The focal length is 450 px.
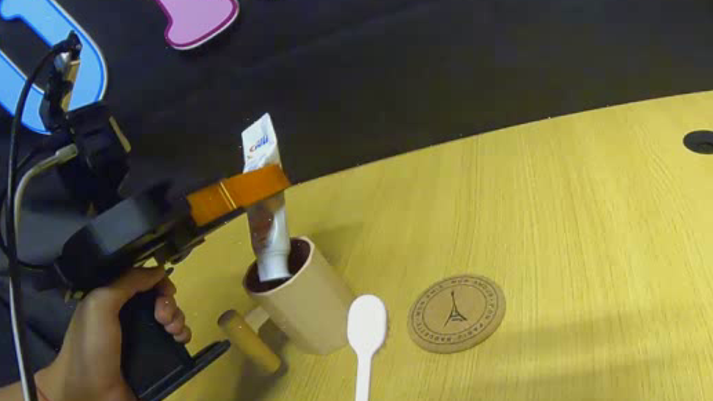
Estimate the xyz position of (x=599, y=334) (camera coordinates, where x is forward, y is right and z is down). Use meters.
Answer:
(0.286, 0.185, 0.107)

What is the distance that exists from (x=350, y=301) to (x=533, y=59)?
41.2 centimetres

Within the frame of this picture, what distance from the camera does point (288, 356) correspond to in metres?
0.425

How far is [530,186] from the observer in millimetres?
483

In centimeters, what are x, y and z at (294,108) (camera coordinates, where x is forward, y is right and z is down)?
(63.4, -8.9, -15.5)

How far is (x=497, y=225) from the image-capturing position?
0.454m

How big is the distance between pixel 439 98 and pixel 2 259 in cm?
115.7

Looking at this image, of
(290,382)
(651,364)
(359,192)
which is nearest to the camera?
(651,364)

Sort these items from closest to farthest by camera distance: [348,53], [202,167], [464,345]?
1. [464,345]
2. [348,53]
3. [202,167]

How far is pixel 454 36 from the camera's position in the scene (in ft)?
1.697

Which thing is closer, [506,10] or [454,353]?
[454,353]

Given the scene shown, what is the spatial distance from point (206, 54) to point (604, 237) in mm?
550

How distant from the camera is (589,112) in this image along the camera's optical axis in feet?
1.832

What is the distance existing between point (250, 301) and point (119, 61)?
17.75 inches

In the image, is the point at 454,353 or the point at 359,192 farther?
the point at 359,192

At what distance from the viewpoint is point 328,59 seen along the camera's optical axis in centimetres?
56.6

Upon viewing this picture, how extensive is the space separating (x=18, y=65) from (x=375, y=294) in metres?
0.715

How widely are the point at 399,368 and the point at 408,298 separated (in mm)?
91

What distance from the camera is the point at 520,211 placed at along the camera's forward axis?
0.456 m

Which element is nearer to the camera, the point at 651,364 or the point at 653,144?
the point at 651,364

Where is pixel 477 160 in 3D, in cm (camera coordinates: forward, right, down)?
(58.1, 16.2, -6.4)

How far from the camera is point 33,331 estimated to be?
998 millimetres

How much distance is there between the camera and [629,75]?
0.500 metres
